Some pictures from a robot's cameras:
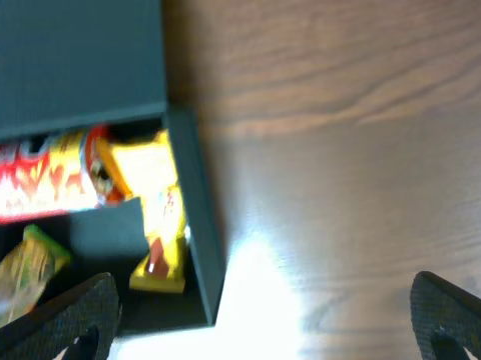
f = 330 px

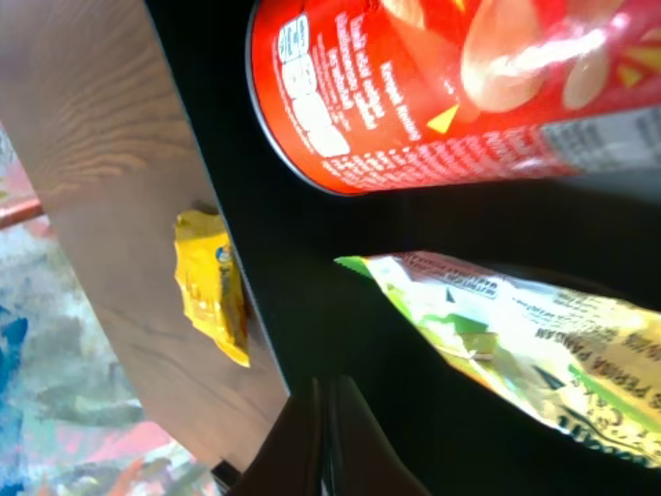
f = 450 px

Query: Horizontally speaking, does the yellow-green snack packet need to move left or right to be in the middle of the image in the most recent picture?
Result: left
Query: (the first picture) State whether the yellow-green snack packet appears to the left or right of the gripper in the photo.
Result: left
